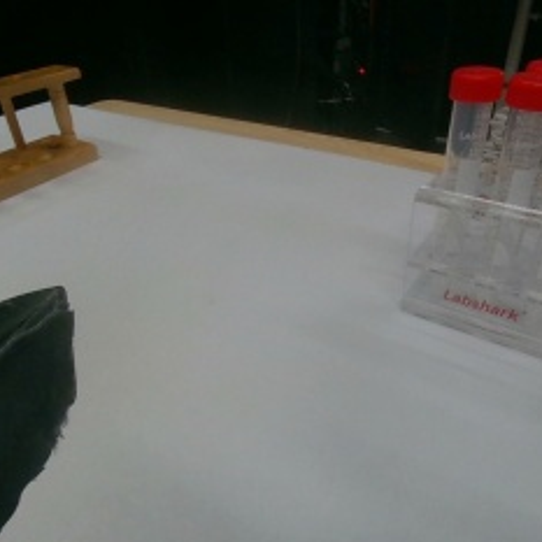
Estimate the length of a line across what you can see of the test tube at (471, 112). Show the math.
Actual size ≈ 5.5 cm
Edges: (458, 192), (479, 66)
Apparent size = √((479 − 458)² + (192 − 66)²) = 128 px
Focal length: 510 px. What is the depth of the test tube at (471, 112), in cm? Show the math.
Depth = focal length × actual size / apparent size = 510 × 5.5 / 128 = 21.9 cm
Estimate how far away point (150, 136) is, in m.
0.549
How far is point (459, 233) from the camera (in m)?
0.244
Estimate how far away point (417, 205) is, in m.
0.247
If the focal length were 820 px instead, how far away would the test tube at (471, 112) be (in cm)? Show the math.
Depth = focal length × actual size / apparent size = 820 × 5.5 / 128 = 35.2 cm
